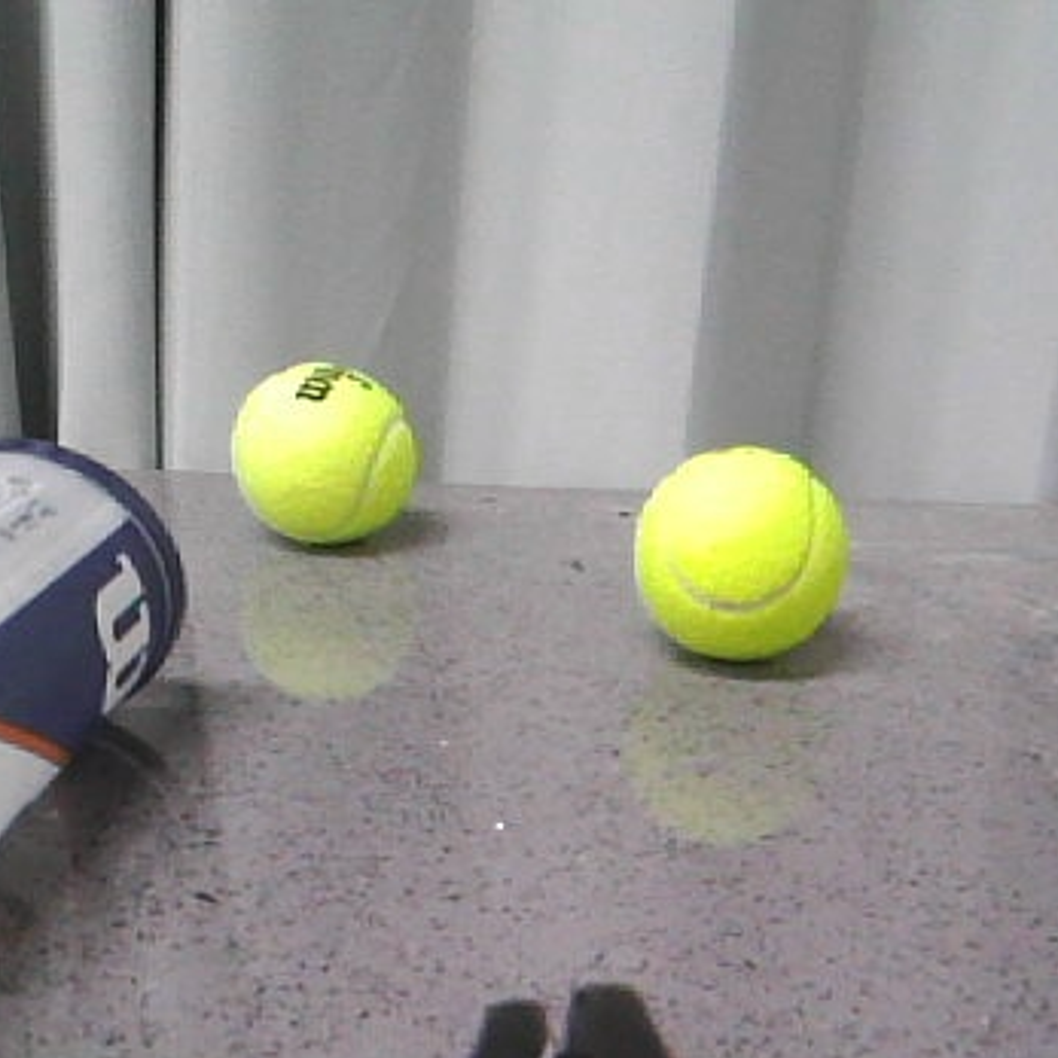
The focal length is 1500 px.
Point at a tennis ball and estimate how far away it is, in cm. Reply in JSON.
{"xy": [742, 535], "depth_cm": 44.4}
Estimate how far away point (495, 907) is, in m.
0.333
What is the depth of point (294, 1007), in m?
0.295
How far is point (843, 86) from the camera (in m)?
0.624
